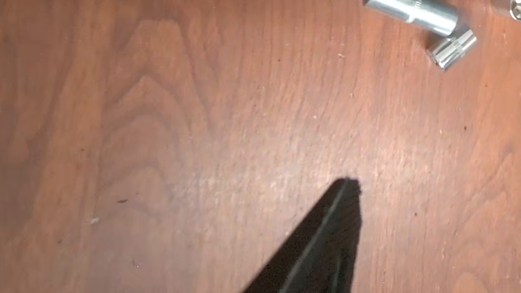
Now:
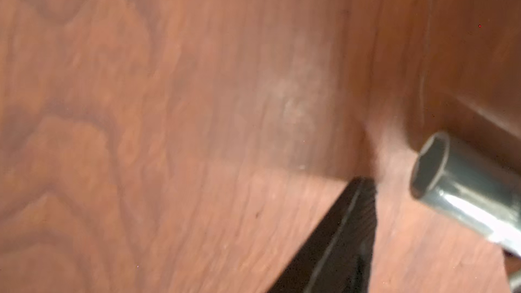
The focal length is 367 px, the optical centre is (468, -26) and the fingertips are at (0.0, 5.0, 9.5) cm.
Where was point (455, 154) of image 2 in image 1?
out of view
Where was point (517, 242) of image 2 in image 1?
[423, 16]
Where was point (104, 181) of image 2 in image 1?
[180, 58]
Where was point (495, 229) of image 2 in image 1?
[410, 14]
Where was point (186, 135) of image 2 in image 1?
[229, 14]
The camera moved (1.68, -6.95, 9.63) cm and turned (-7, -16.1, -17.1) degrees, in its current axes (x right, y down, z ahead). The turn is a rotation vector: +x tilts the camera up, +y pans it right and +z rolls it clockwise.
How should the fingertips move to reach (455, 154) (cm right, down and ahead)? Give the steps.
Match in image 1: out of view, so can't triangulate
Depth by eye: about 9.0 cm
Right of the camera: about -0.3 cm
Down from the camera: about 4.1 cm
From the fingertips = (right, down, depth) - fingertips = (-0.3, 4.1, 9.0) - (0.0, 5.0, 9.5) = (-0.3, -0.9, -0.5) cm
Between the fingers? maybe
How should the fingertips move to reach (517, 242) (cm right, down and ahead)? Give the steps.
Match in image 1: (423, 16)
Lens distortion: small
Without the rotation = (423, 16) rotated by (7, 16.1, 17.1) degrees = (522, -28)
Disparity in y = -28 - 242 = -270 px
Pixels from centre = -28 - (-26) = -2 px
Depth = (focal length * move down - pixels from centre * move ahead) / disparity = (367 * (-6.95) - (-2) * 9.63) / (-270) = (-2550.65 - (-19.26)) / (-270) = -2531.39 / (-270) = 9.4 cm
Right of the camera: about 1.3 cm
Down from the camera: about 6.4 cm
From the fingertips = (right, down, depth) - fingertips = (1.3, 6.4, 9.4) - (0.0, 5.0, 9.5) = (1.3, 1.4, -0.1) cm
Between the fingers? maybe
